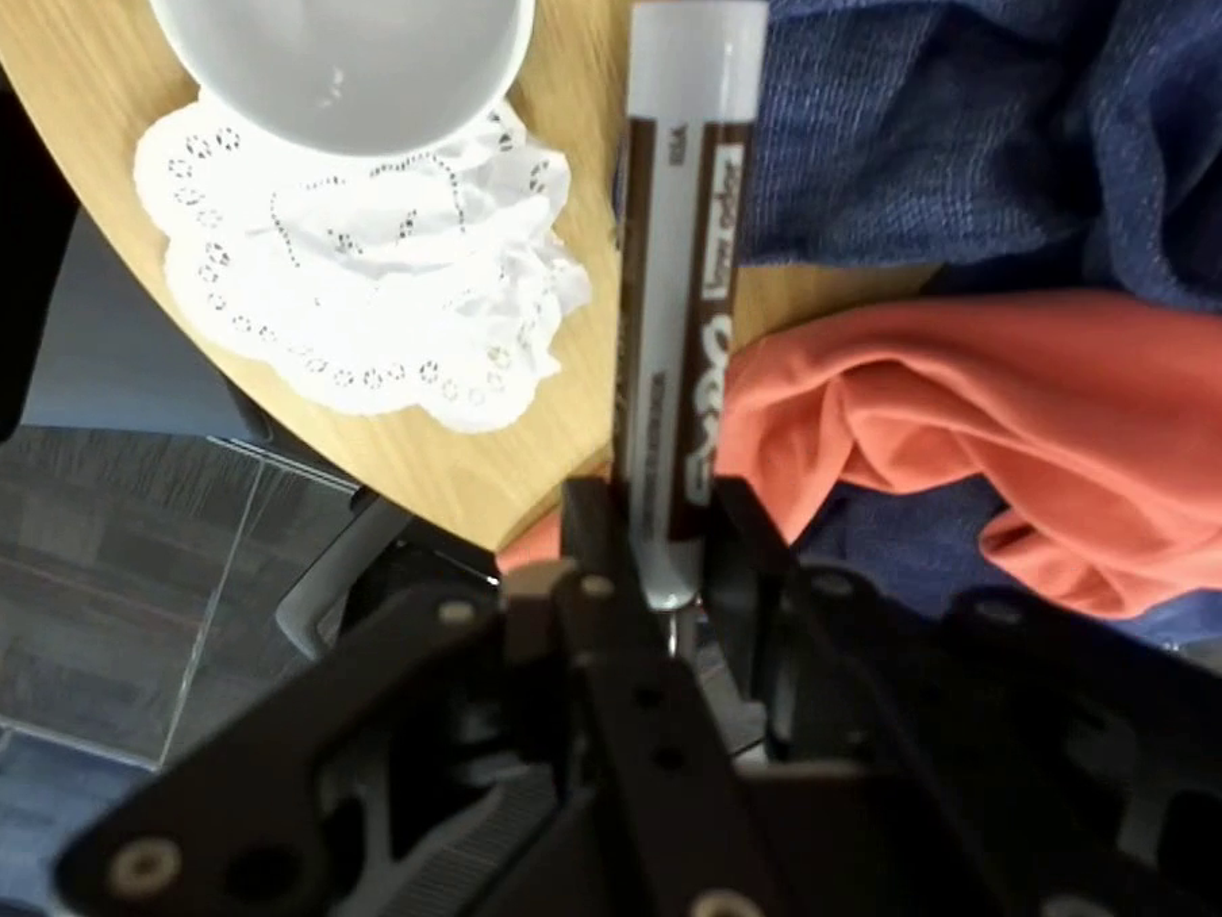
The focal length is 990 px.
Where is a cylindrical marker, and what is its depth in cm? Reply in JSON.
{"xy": [696, 60], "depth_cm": 13.3}
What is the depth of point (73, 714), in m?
3.419
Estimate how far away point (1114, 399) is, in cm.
38.2
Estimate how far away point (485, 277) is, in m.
0.474
